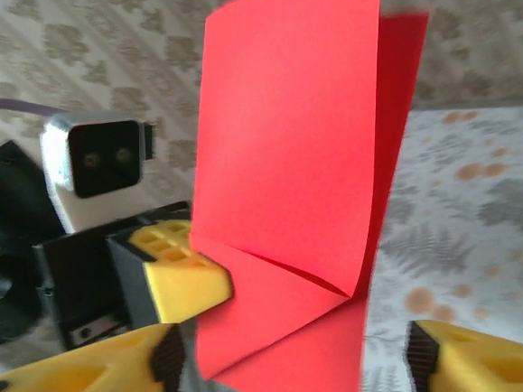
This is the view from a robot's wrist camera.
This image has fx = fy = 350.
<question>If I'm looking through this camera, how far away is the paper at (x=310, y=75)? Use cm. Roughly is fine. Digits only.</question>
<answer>12</answer>
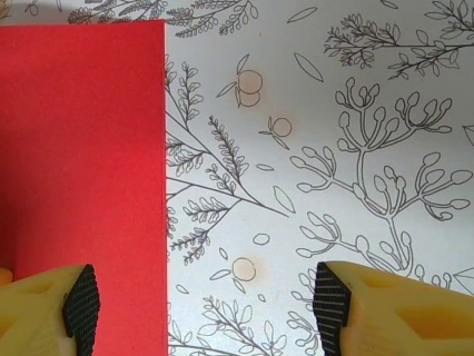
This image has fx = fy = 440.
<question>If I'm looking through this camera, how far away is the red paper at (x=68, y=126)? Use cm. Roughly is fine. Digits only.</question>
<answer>18</answer>
